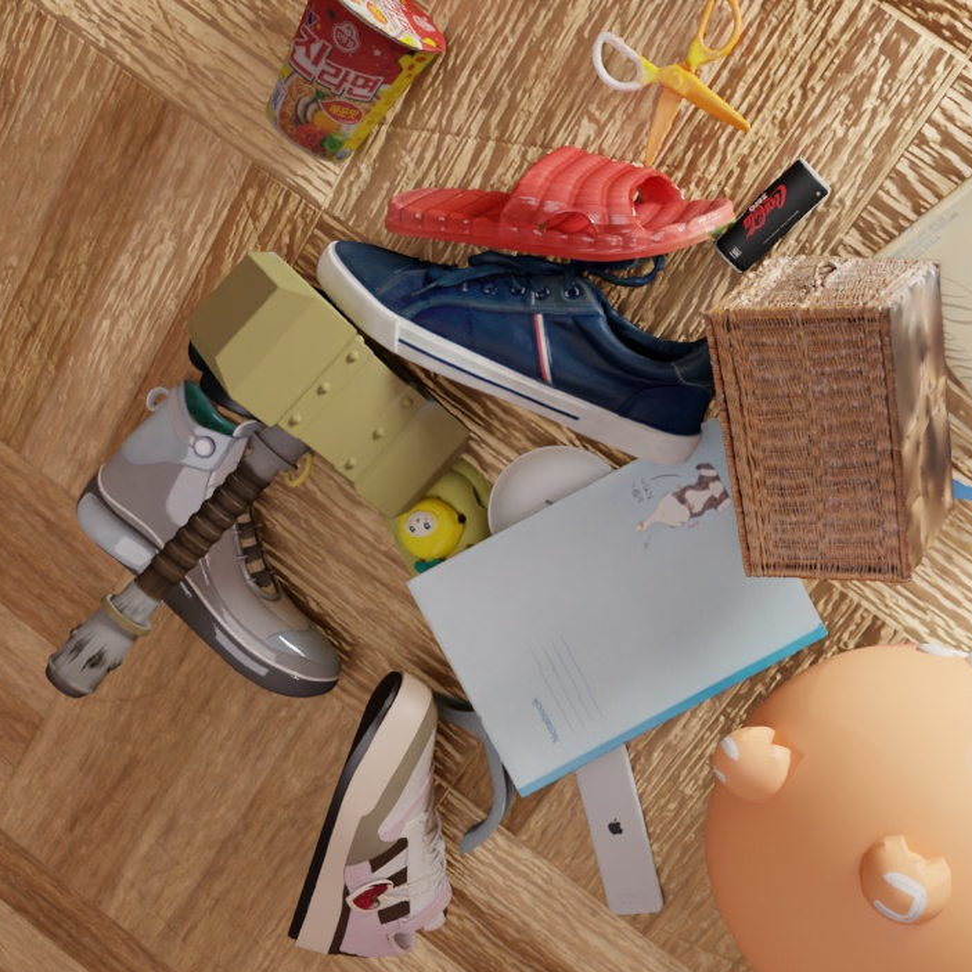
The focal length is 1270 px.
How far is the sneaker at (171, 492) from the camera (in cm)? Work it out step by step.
Edge pixels: (104, 461), (339, 677)
Actual size across the line of sight ~ 25.2 cm
Apparent size = sqrt((339 - 104)**2 + (677 - 461)**2) = 319 px
Distance = focal length * actual size / apparent size = 1270 * 25.2 / 319 = 100.3 cm
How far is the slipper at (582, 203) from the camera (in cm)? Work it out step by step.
Edge pixels: (394, 196), (703, 240)
Actual size across the line of sight ~ 21.3 cm
Apparent size = sqrt((703 - 394)**2 + (240 - 196)**2) = 312 px
Distance = focal length * actual size / apparent size = 1270 * 21.3 / 312 = 86.7 cm
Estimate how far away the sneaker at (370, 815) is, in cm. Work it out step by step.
Edge pixels: (416, 677), (328, 954)
Actual size across the line of sight ~ 22.6 cm
Apparent size = sqrt((416 - 328)**2 + (954 - 677)**2) = 291 px
Distance = focal length * actual size / apparent size = 1270 * 22.6 / 291 = 98.6 cm
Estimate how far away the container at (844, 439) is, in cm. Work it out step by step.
Edge pixels: (836, 257), (836, 580)
Actual size across the line of sight ~ 20.5 cm
Apparent size = 580 - 257 = 323 px
Distance = focal length * actual size / apparent size = 1270 * 20.5 / 323 = 80.6 cm
